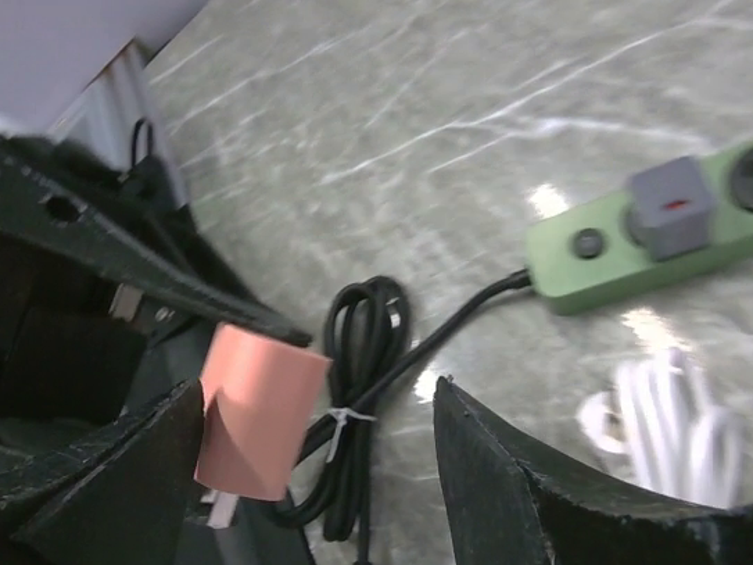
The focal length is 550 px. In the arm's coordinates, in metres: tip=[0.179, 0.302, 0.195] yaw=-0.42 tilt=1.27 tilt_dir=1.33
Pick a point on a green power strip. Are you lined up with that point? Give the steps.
Green power strip: at (576, 282)
Where the gripper would land if lowered vertically: (315, 392)
Offset right in the image ≈ 0.053 m
Offset up in the image ≈ 0.080 m
Image right, in the arm's axes = (cos(yaw), sin(yaw)) = (cos(-0.42), sin(-0.42)) = (0.913, -0.408)
Image up, in the arm's axes = (-sin(yaw), cos(yaw)) = (0.408, 0.913)
Move = offset right * image right + offset up * image up = 0.053 * (0.913, -0.408) + 0.080 * (0.408, 0.913) = (0.081, 0.051) m
Target = tip + move = (0.179, 0.302) + (0.081, 0.051) = (0.260, 0.353) m
Distance to move = sqrt(0.081^2 + 0.051^2) = 0.096 m
Lined up (within 0.02 m)? 0.096 >= 0.02, so no
